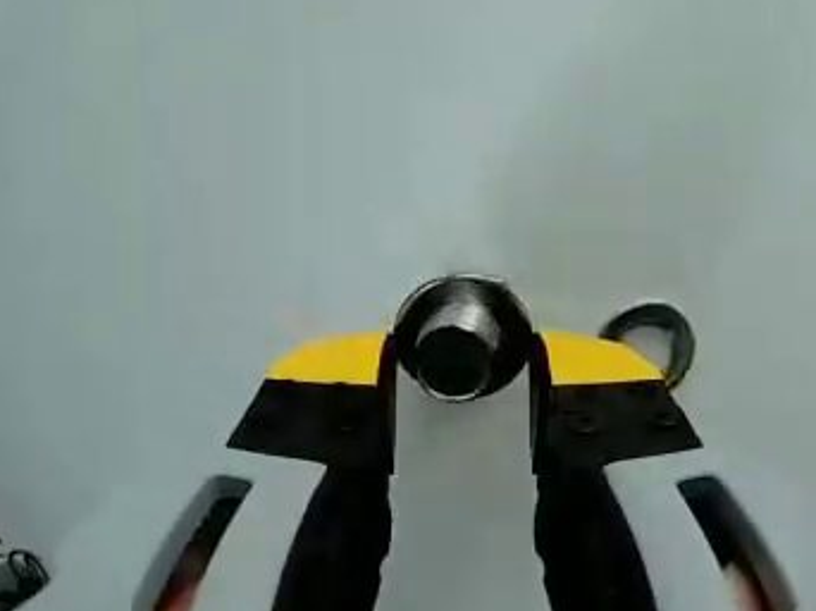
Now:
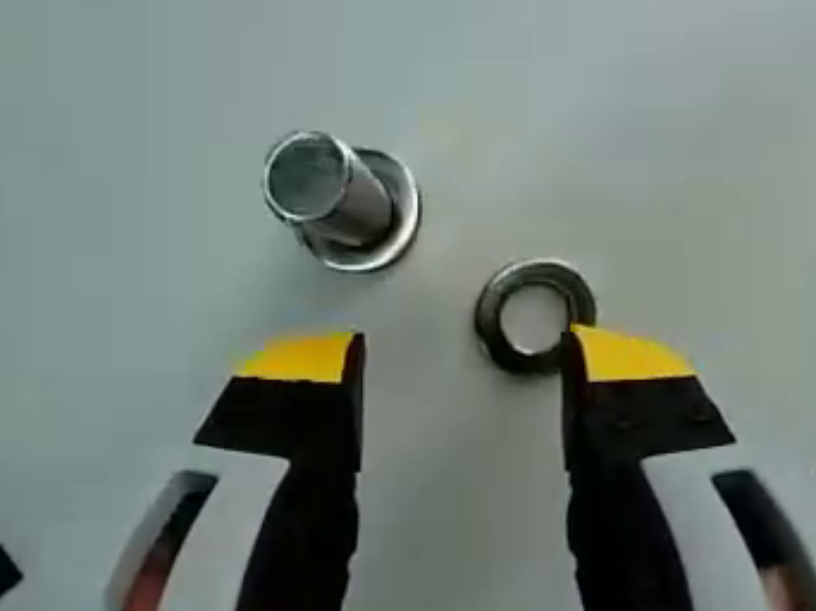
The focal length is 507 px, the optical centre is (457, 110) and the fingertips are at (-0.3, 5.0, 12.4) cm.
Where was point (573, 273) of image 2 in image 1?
[674, 311]
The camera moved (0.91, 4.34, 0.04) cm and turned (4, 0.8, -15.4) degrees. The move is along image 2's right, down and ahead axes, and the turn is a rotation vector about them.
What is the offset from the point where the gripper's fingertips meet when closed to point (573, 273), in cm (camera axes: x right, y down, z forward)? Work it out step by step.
Match in image 1: (674, 311)
Lens distortion: too large to triangulate
Depth: about 14.5 cm
Right of the camera: about 3.5 cm
Down from the camera: about 4.9 cm
Offset = (right, down, depth) - fingertips = (3.5, 4.9, 14.5) - (-0.3, 5.0, 12.4) = (3.8, -0.1, 2.1) cm
Between the fingers? no
